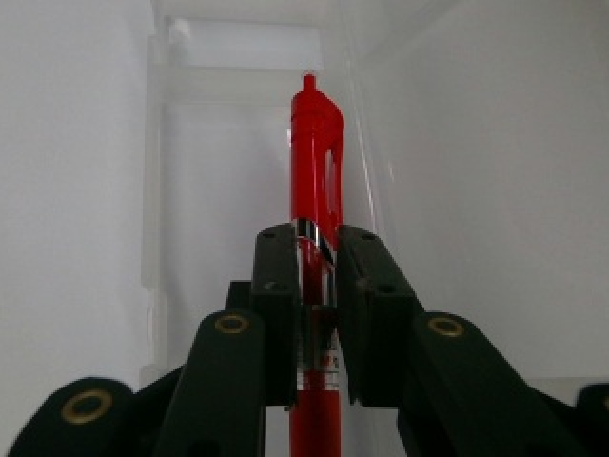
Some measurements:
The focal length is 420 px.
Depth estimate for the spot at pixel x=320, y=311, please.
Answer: 8.5 centimeters
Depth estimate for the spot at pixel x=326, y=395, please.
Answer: 7.8 centimeters
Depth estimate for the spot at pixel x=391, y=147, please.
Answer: 16.9 centimeters
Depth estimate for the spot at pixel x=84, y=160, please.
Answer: 14.0 centimeters
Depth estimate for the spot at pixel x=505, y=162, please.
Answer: 18.0 centimeters
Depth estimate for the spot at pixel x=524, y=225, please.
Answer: 17.2 centimeters
